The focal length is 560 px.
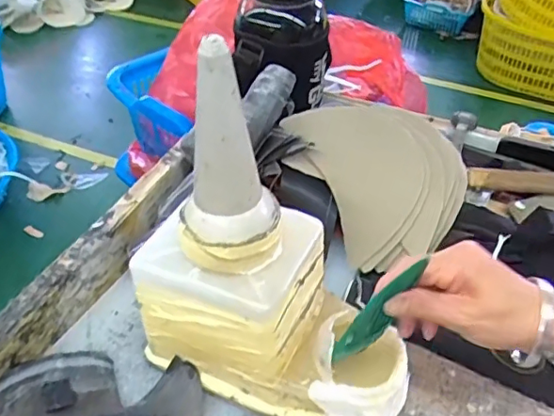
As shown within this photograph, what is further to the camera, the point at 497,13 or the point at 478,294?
the point at 497,13

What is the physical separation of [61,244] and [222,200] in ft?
4.891

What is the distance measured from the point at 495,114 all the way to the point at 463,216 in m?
2.219

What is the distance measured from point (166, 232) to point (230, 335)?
0.088 m

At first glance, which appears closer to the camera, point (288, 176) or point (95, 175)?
point (288, 176)

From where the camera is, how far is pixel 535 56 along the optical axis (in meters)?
2.392

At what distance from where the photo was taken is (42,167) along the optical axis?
2003mm

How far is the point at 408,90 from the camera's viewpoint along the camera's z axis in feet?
3.563

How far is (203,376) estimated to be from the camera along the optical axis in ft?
1.456

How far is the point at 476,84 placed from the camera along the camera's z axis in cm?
261.0

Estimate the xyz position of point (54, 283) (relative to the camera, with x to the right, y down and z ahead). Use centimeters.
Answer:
(-19.1, 6.5, 47.8)

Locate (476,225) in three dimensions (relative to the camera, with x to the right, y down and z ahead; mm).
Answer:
(200, 17, 557)

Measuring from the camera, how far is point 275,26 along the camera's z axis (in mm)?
586

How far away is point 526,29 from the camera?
2.356 meters

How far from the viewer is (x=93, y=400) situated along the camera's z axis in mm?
440

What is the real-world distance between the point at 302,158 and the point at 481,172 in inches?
8.34

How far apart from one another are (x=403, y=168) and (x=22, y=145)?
1.816 metres

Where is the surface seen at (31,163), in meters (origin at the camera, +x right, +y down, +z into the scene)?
(-0.884, -0.161, 2.004)

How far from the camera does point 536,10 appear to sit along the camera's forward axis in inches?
88.74

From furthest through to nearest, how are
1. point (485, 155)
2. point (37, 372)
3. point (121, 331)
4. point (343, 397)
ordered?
point (485, 155) > point (121, 331) > point (37, 372) > point (343, 397)

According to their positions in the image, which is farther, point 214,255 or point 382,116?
point 382,116

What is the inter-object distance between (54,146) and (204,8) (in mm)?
1371

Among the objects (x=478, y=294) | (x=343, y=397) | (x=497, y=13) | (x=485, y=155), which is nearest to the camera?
(x=478, y=294)
